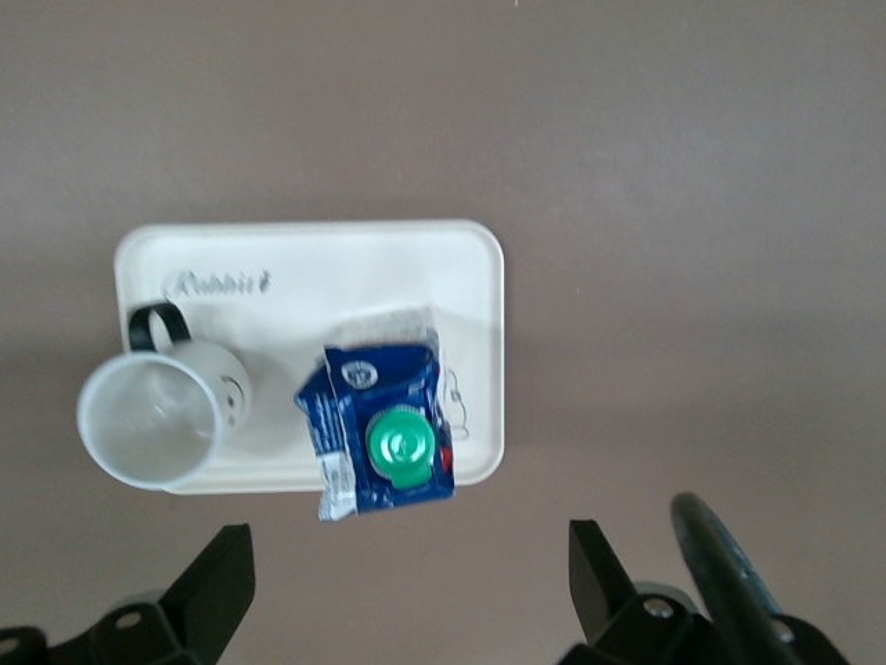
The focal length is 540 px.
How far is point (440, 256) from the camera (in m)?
0.435
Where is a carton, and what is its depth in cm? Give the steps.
Location: (381, 432)
Edge pixels: (312, 437), (440, 412)
Size in the image = sqrt((440 - 312)^2 + (437 - 412)^2) = 130 px
Real size ≈ 6.5 cm
Distance from the camera = focal length * real size / size in the image = 540 * 6.5 / 130 = 27.0 cm
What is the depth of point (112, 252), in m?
0.427
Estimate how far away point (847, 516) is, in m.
0.497
